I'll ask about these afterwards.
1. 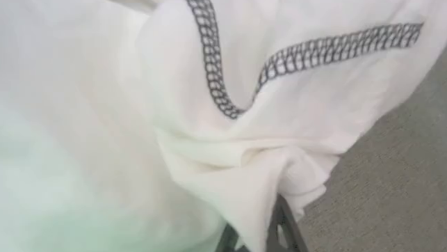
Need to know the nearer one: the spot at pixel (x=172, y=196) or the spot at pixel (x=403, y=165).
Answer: the spot at pixel (x=172, y=196)
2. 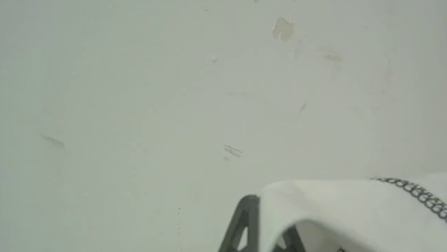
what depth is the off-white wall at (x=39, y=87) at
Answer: ~0.22 m
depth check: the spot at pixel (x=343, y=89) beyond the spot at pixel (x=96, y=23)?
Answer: yes
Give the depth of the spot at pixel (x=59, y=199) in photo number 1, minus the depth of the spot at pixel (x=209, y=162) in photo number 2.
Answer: -0.13 m
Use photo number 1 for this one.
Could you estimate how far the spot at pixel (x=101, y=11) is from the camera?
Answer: ~0.16 m
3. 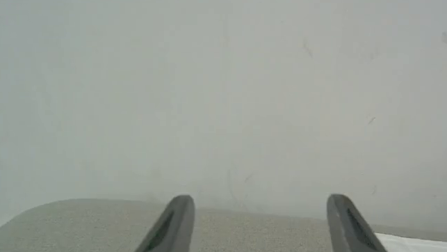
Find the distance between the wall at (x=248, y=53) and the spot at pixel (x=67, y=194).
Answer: ~0.47 m
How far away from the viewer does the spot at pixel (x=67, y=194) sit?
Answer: ~0.73 m
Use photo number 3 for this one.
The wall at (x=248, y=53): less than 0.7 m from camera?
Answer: yes
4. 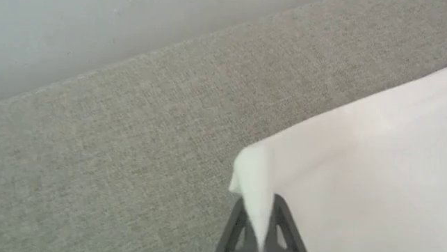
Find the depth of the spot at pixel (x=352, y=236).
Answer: ~0.12 m
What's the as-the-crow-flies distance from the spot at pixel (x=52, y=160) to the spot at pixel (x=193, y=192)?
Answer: ~0.06 m
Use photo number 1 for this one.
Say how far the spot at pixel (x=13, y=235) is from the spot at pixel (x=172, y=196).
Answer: ~0.05 m
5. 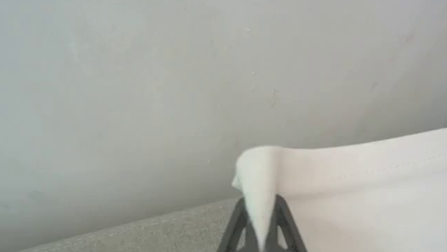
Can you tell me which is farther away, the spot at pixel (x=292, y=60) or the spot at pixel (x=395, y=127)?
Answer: the spot at pixel (x=395, y=127)
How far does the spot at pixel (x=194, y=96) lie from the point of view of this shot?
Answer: ~0.27 m
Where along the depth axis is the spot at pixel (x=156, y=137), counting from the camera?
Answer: ~0.29 m
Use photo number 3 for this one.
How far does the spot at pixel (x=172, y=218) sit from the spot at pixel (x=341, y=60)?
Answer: ~0.48 m
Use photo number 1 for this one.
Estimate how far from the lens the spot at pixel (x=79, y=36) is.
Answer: ~0.15 m
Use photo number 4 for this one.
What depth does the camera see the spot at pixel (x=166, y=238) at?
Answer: ~0.12 m
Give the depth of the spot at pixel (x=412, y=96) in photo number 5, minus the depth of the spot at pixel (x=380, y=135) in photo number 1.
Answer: 0.12 m
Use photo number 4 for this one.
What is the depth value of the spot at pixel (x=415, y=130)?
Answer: ~0.15 m
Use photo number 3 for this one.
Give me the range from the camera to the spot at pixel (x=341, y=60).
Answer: ~0.51 m
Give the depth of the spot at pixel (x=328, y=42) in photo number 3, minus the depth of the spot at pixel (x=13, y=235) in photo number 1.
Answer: 0.39 m
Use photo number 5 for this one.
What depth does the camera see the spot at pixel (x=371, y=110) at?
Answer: ~0.32 m
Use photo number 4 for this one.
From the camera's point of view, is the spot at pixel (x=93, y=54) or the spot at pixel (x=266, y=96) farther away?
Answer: the spot at pixel (x=93, y=54)
